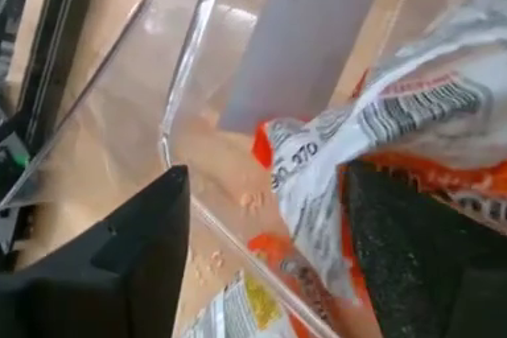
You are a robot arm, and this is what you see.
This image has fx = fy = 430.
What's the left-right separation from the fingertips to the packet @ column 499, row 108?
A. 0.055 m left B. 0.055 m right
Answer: B.
